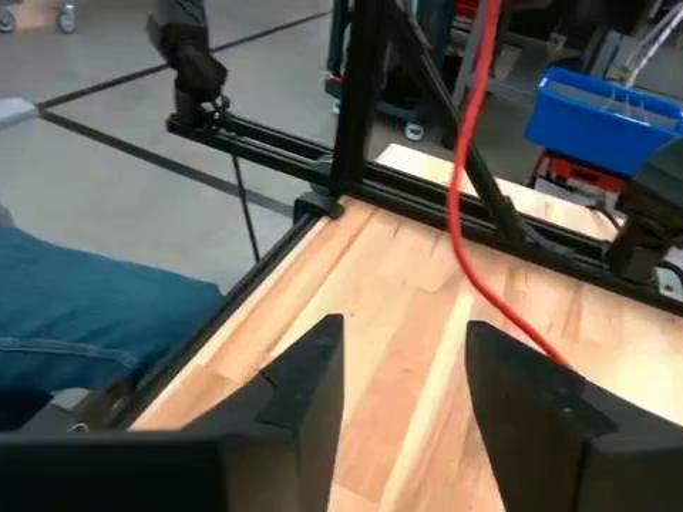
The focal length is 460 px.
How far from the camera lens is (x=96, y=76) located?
8.441 feet

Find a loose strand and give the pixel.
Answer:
(454, 202)

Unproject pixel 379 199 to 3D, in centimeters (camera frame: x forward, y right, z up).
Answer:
(59.2, 4.9, 7.2)

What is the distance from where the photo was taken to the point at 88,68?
2.622 meters

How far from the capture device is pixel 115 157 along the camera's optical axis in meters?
1.999

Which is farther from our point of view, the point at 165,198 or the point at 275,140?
the point at 165,198

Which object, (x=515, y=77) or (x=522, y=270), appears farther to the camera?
(x=515, y=77)

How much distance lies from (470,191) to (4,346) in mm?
605

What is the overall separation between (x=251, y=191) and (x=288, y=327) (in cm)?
155.0

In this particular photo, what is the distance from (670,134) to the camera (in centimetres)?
157.0

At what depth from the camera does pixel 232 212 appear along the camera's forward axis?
180.7 centimetres

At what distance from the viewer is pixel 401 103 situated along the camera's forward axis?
2.482 metres

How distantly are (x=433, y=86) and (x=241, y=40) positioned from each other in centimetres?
318.9

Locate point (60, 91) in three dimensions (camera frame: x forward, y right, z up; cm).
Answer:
(237.0, -140.5, 82.4)

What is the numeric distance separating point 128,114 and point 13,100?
1744 millimetres

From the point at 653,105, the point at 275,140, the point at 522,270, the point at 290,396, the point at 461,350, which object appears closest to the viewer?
the point at 290,396

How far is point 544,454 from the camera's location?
0.217 ft

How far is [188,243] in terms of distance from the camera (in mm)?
1633
